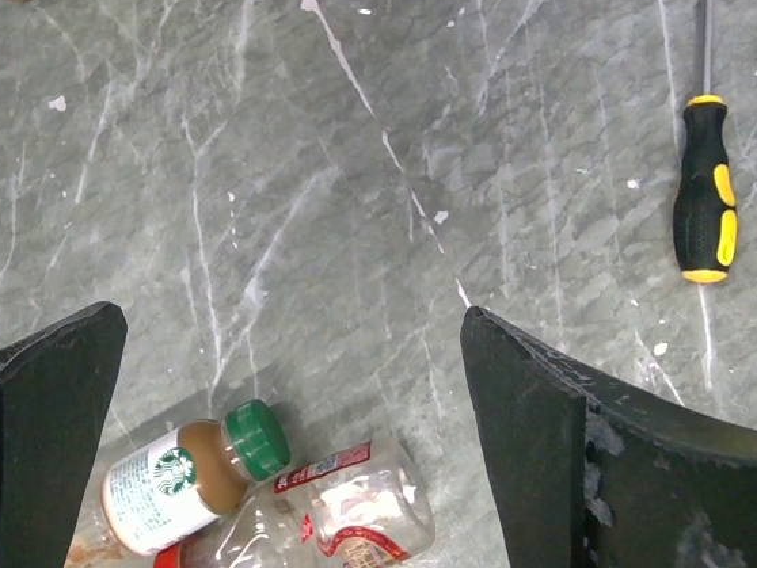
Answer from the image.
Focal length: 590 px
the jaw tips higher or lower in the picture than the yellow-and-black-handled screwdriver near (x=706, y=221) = lower
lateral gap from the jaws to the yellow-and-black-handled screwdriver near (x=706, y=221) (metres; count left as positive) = -0.210
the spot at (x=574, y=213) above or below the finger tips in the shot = above
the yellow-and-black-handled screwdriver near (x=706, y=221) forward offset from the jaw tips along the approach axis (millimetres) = 124
